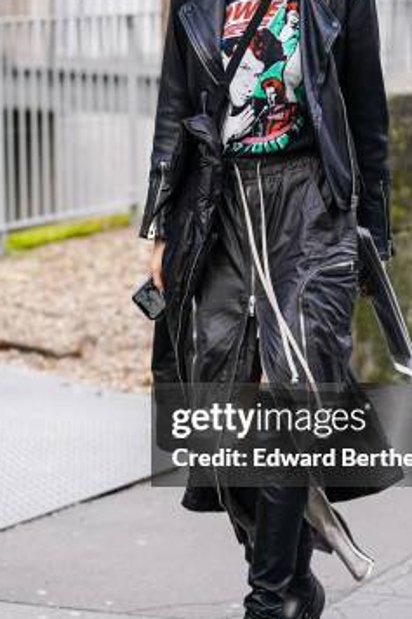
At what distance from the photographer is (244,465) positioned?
470cm

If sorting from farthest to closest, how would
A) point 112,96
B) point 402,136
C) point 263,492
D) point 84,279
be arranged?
point 112,96, point 84,279, point 402,136, point 263,492

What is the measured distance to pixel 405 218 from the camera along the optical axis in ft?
28.1

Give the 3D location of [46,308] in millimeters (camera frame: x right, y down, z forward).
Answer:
(-778, -4, 10147)

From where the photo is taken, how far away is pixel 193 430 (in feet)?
15.7

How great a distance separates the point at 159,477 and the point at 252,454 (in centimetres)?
253

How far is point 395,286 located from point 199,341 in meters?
3.84

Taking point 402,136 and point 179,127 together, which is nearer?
point 179,127

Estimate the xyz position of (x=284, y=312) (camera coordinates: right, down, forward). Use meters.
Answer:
(0.17, 0.01, 4.64)

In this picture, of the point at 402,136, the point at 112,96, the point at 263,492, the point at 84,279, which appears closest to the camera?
the point at 263,492

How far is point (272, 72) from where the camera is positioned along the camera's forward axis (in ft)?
15.3

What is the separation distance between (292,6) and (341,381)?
0.86 meters

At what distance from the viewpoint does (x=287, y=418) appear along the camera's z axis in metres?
4.65

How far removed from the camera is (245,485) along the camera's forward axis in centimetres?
476

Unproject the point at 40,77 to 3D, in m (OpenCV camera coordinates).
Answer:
(-0.99, -1.39, 12.48)

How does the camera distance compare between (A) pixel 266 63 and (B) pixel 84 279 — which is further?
(B) pixel 84 279

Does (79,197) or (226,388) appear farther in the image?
(79,197)

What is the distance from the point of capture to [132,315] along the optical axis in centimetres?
1002

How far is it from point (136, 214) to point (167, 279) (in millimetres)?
8679

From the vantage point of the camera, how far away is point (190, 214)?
15.5 ft

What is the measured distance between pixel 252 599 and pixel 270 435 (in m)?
0.37

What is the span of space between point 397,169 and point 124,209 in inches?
206

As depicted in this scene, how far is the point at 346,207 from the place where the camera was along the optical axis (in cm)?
470
